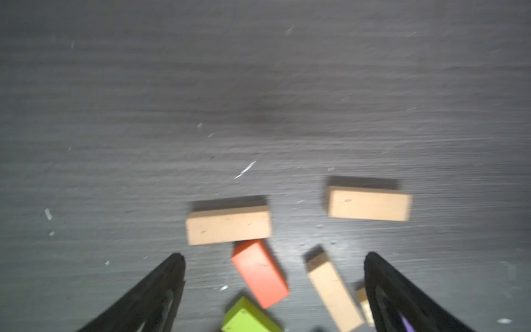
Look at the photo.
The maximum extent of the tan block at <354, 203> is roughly 3.0 inches.
